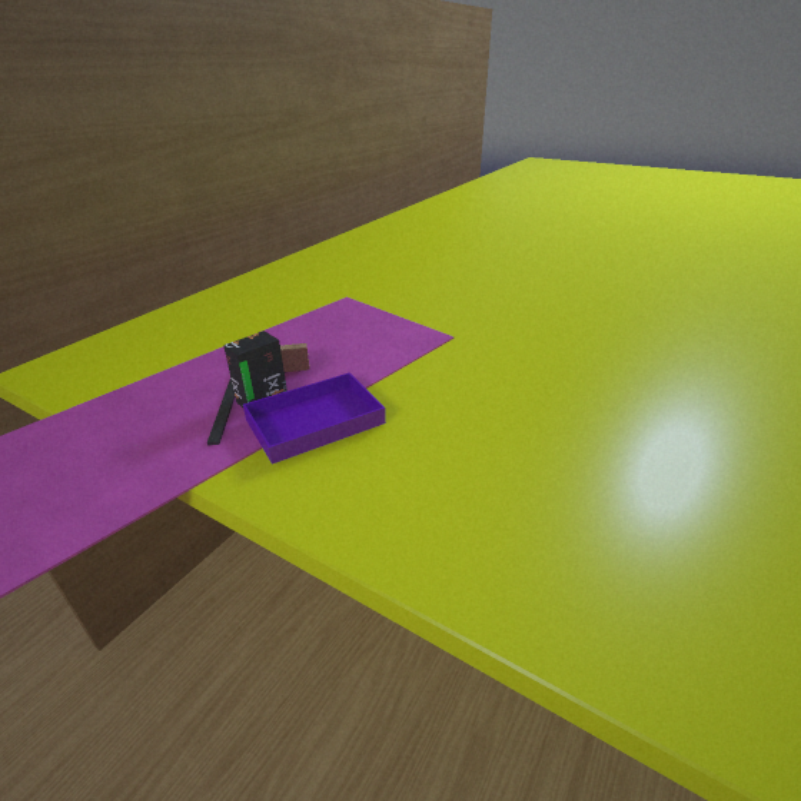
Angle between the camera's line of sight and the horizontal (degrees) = 34
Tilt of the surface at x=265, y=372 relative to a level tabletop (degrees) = 90
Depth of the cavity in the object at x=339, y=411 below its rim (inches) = 0.7
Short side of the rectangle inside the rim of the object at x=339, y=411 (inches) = 3.1
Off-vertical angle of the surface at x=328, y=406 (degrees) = 90
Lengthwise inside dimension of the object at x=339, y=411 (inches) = 4.7
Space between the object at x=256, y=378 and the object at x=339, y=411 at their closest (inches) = 0.3
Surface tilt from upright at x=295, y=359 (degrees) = 0
